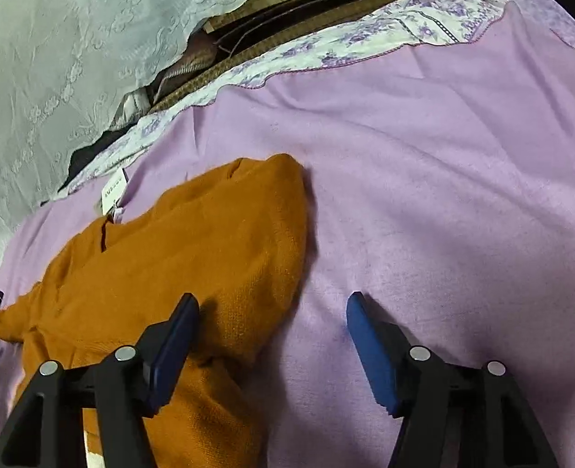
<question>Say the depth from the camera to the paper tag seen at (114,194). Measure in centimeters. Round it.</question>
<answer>Roughly 30 centimeters.</answer>
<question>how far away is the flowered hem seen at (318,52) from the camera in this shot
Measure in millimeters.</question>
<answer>Roughly 249 millimeters.</answer>
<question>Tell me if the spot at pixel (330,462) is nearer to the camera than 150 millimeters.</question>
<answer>Yes.</answer>
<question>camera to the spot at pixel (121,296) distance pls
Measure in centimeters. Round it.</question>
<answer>Roughly 16 centimeters.</answer>
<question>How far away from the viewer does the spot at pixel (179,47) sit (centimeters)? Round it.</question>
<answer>Roughly 41 centimeters.</answer>
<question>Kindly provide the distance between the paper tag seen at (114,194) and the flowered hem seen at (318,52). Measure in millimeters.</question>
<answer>Roughly 290 millimeters.</answer>
